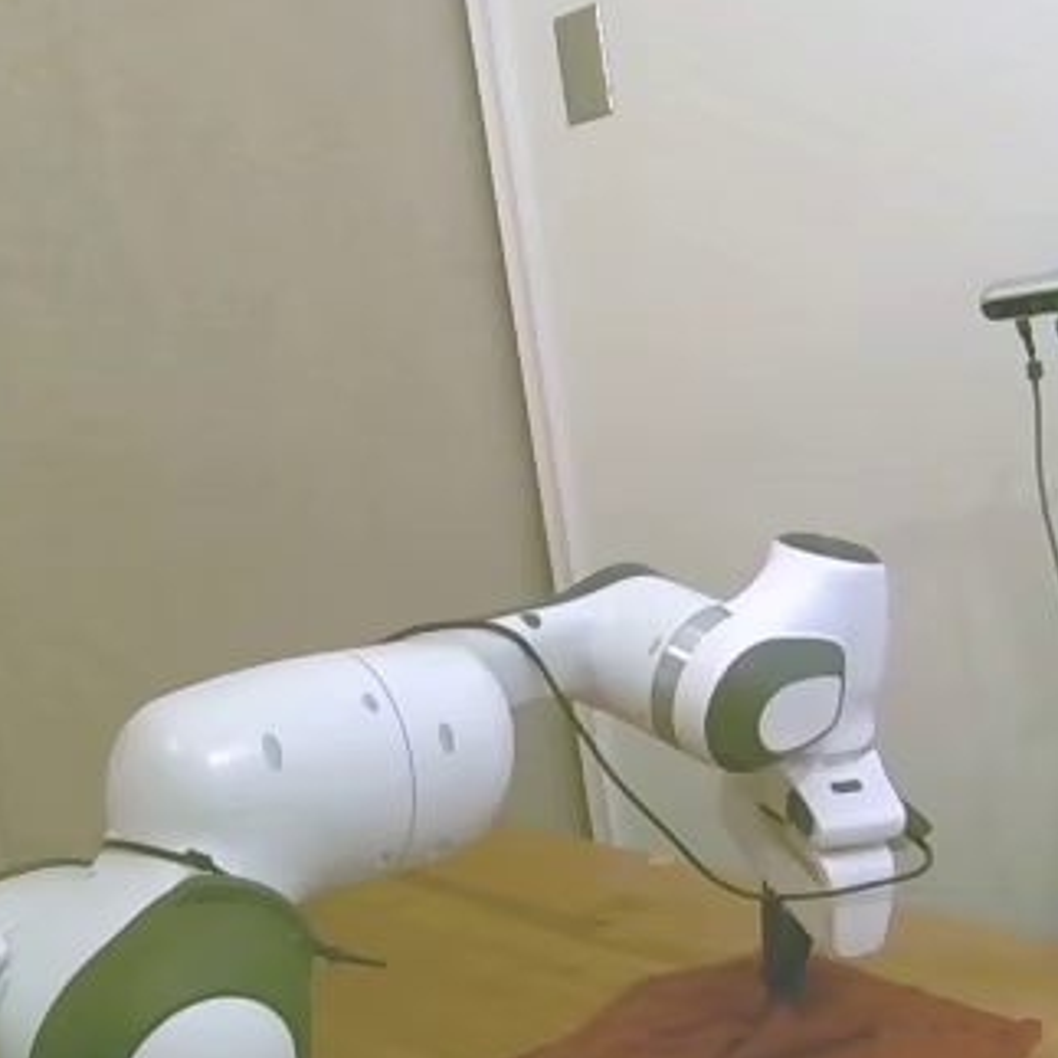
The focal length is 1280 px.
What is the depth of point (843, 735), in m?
0.822
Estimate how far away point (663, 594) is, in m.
0.794
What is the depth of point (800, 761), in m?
0.826
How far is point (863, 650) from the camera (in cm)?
80.0
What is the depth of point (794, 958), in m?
0.918
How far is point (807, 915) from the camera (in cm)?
84.9
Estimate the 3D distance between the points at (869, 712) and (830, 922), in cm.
13.7
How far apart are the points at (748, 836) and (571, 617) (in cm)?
24.4
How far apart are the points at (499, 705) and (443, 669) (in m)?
0.032
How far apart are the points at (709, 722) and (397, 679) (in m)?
0.214
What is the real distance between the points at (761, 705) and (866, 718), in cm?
12.6
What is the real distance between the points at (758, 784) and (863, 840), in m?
0.085
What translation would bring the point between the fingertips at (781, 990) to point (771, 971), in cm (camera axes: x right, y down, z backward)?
-0.8, -1.7, 1.2
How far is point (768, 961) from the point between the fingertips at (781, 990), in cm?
2.7
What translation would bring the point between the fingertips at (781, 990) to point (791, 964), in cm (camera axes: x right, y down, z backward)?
0.4, -2.5, 2.5
